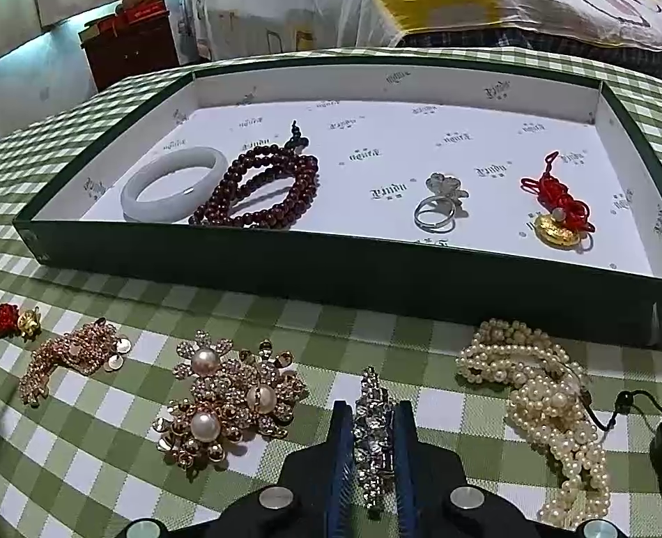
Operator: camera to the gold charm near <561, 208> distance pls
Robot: About 17.2 cm.
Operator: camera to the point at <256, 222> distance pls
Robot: About 19.9 cm.
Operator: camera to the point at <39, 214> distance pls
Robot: About 21.4 cm.
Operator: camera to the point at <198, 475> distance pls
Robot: About 12.0 cm.
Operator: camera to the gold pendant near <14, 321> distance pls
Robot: About 18.0 cm.
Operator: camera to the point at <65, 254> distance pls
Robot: About 20.1 cm.
